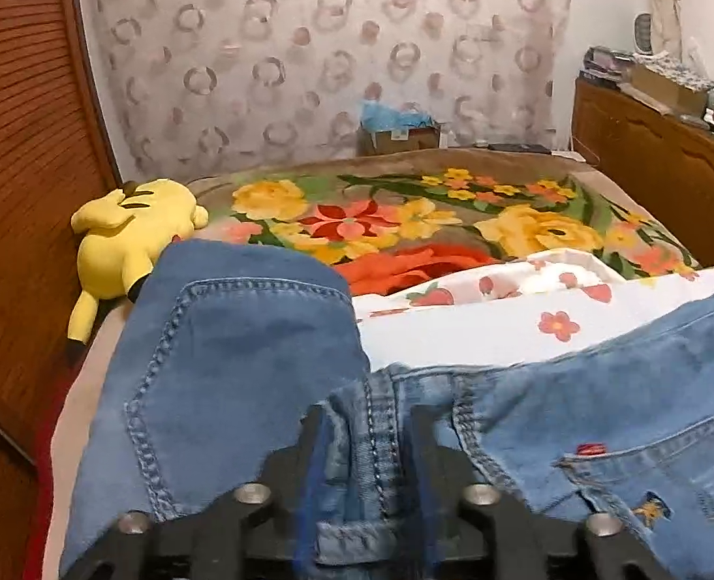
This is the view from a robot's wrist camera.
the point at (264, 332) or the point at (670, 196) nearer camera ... The point at (264, 332).
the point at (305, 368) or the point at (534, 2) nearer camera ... The point at (305, 368).
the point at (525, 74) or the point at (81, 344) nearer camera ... The point at (81, 344).
